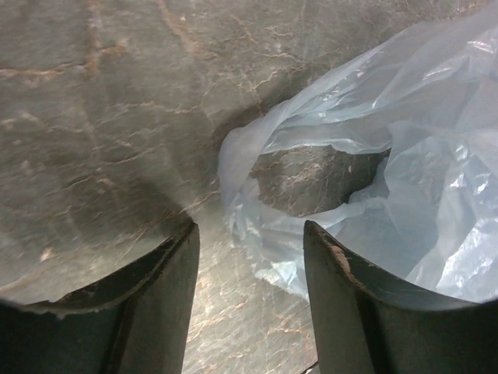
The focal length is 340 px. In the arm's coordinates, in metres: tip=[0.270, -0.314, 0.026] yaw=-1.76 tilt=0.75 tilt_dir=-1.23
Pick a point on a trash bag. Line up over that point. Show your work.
Trash bag: at (457, 97)
Where the gripper would land: (229, 215)
Gap right in the picture ≈ 0.111 m
Gap up in the picture ≈ 0.046 m
Picture right, in the arm's axes = (cos(yaw), sin(yaw)) = (cos(-1.76), sin(-1.76)) = (-0.188, -0.982)
Picture up, in the arm's axes = (-sin(yaw), cos(yaw)) = (0.982, -0.188)
Move = gap right * picture right + gap up * picture up = 0.111 * (-0.188, -0.982) + 0.046 * (0.982, -0.188) = (0.024, -0.118) m
Goal = tip + move = (0.270, -0.314) + (0.024, -0.118) = (0.294, -0.432) m
Length of the move = sqrt(0.024^2 + (-0.118)^2) = 0.120 m
Lined up before the move (within 0.02 m)? 0.120 >= 0.02, so no
